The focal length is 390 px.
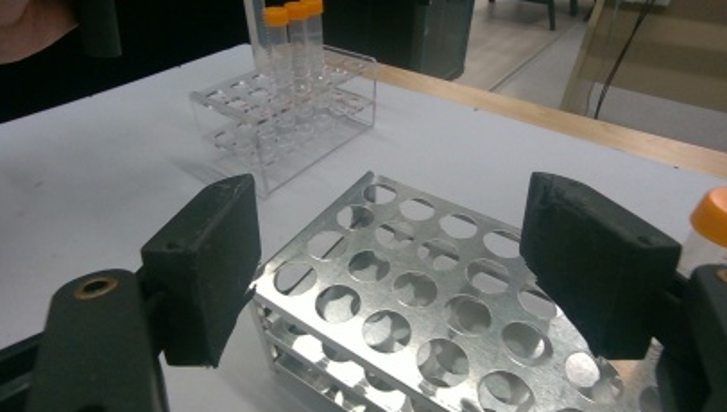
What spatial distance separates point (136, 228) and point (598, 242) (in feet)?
1.024

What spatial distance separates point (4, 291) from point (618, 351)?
0.335 m

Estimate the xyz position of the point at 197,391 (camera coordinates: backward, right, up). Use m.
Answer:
(-0.204, -0.087, -0.098)

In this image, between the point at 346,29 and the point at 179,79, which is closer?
the point at 179,79

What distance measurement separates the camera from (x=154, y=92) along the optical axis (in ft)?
1.606

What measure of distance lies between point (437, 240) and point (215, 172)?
24.6 cm

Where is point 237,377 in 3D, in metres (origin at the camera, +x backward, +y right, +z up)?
(-0.211, -0.068, -0.093)

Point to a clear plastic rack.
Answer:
(253, 122)

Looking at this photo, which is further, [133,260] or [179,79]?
[179,79]

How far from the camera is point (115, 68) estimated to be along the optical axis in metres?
0.833

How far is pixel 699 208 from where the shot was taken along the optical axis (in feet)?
0.424

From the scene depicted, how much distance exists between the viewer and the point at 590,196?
0.088m

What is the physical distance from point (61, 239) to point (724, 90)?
1633 mm

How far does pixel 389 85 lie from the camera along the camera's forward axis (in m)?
0.502

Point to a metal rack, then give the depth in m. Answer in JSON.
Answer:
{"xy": [405, 298], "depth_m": 0.168}

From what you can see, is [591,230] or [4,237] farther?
[4,237]

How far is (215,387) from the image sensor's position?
0.206m

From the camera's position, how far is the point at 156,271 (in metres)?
0.068

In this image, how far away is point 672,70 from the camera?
4.012 feet
